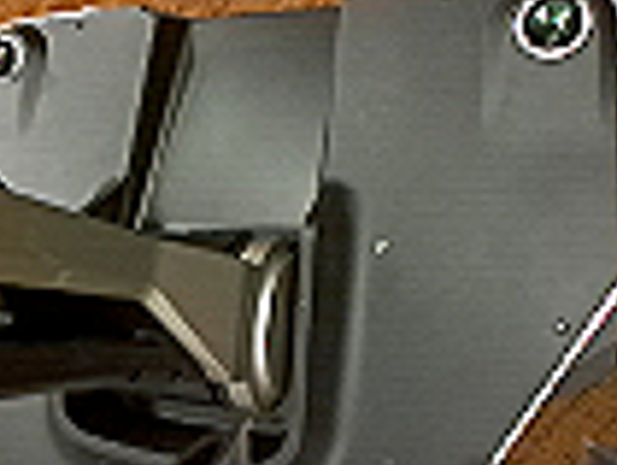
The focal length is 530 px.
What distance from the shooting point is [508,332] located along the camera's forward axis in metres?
0.382

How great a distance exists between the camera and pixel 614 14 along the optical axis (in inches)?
15.41

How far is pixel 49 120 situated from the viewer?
534mm

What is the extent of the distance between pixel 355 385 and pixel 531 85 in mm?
267

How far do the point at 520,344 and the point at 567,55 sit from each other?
22.3cm

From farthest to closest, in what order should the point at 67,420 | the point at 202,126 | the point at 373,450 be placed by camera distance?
1. the point at 202,126
2. the point at 67,420
3. the point at 373,450

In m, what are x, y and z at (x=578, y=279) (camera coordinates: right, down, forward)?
(0.196, 0.034, 0.375)

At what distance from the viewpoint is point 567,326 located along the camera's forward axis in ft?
1.222

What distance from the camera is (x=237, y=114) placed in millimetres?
506

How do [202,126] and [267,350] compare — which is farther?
[202,126]

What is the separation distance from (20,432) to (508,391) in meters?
0.410

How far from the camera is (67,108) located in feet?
1.741

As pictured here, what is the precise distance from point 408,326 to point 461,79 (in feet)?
0.662

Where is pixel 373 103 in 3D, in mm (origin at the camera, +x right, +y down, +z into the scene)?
(54, -108, 436)

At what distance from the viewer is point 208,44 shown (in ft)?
1.773

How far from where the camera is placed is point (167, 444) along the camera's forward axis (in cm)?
39.9

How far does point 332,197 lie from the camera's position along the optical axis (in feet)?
1.403

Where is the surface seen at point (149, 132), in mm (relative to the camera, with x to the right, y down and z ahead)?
(-152, -97, 517)

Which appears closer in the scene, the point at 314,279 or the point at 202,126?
the point at 314,279

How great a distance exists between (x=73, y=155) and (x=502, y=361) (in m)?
0.427

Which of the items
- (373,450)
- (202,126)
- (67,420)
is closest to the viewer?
(373,450)

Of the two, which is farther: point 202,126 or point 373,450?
point 202,126

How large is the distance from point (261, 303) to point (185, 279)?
0.230 feet
